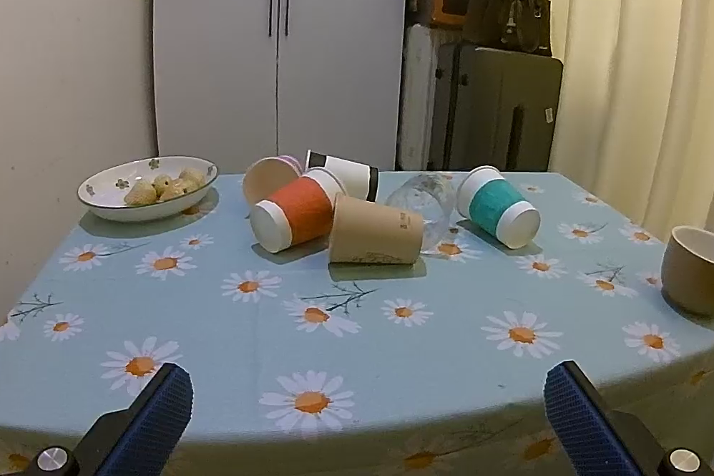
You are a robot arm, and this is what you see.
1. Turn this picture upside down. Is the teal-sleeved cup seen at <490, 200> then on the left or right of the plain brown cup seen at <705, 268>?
Right
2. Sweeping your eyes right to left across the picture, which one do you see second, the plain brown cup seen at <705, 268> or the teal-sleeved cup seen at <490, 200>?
The teal-sleeved cup
